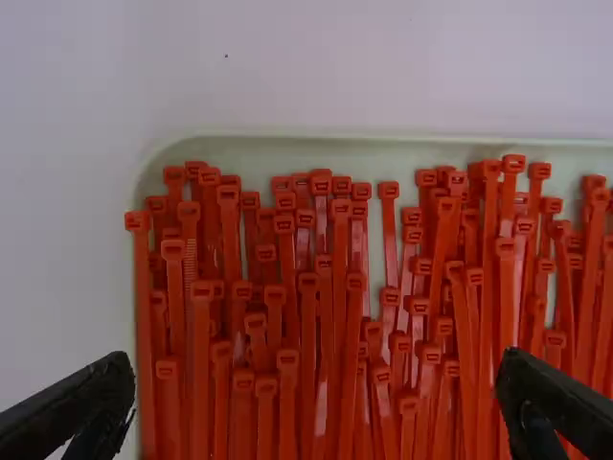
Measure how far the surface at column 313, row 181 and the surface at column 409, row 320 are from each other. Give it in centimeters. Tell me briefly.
Best guess: 8.0 centimeters.
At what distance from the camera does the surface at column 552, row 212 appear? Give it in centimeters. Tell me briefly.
I'd say 18.6 centimeters.
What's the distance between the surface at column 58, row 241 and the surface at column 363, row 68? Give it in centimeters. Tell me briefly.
Just about 16.2 centimeters.
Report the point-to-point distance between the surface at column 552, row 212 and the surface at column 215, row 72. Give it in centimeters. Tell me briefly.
My estimate is 17.8 centimeters.
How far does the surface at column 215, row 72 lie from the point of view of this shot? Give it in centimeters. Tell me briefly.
17.4 centimeters, roughly.
